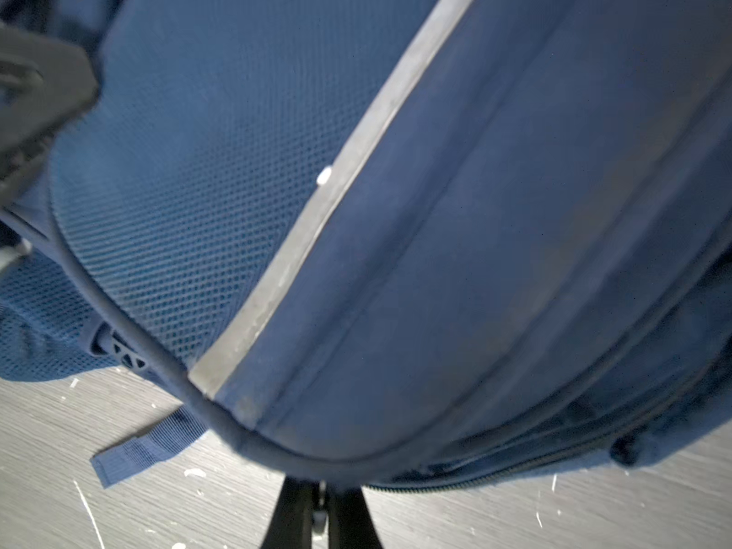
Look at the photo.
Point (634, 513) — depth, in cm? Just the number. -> 18.4
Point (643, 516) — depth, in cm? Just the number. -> 18.4
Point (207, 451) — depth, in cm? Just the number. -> 20.0
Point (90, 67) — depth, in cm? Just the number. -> 9.1
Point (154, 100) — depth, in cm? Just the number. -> 8.9
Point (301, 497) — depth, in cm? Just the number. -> 6.8
